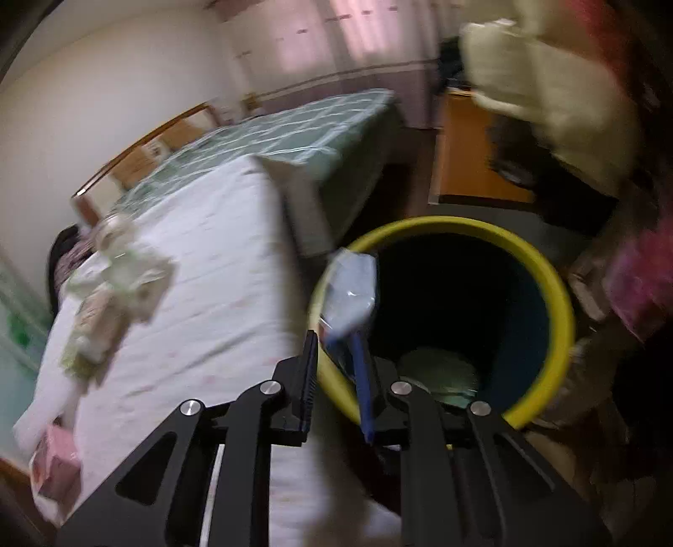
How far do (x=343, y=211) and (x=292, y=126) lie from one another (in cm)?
79.4

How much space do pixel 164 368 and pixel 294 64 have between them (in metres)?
3.37

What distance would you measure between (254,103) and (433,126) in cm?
236.4

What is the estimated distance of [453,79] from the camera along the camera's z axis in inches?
55.45

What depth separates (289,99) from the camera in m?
2.67

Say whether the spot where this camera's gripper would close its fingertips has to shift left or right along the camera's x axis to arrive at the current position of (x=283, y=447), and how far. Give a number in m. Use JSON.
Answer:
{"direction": "left", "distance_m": 0.029}

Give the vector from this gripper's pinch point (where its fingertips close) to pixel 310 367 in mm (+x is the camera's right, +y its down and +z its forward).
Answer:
(-10, -3, -39)

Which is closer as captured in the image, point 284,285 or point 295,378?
point 295,378

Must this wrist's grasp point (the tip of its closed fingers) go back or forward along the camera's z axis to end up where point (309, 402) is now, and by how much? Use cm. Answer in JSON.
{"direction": "back", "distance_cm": 5.3}

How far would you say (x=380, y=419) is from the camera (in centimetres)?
6.8

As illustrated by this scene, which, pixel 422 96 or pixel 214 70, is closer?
pixel 422 96

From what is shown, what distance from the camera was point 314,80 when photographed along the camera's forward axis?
2.40m

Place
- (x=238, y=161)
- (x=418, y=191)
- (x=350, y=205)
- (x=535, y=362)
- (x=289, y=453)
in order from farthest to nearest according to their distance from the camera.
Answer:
(x=418, y=191)
(x=350, y=205)
(x=238, y=161)
(x=535, y=362)
(x=289, y=453)

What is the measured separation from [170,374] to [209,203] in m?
0.28

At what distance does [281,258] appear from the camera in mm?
251

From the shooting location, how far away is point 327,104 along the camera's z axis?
1.70 m

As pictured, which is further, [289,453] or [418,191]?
[418,191]

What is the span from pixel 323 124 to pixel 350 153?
299 millimetres

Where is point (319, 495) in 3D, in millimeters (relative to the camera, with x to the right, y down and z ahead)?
(-7, 112, 96)

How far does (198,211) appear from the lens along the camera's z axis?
0.36 meters

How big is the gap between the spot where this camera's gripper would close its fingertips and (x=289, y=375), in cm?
4.6

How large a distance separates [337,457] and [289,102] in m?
3.48

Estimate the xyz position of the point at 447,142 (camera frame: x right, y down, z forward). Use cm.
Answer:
(37.8, -44.4, 72.1)

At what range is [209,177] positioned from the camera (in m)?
0.41

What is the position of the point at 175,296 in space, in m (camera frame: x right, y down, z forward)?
(-0.167, 0.022, 0.235)

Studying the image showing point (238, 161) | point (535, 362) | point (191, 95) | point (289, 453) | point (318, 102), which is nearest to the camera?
point (289, 453)

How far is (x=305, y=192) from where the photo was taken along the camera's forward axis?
52.9cm
